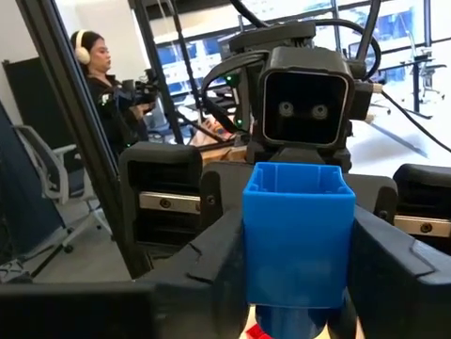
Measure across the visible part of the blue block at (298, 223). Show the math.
Actual size ≈ 4.8 cm
Opposite edges: (298, 164), (298, 307)
Apparent size = 307 - 164 = 143 px
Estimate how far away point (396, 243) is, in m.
0.075
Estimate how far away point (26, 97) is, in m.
2.762
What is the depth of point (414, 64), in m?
4.410
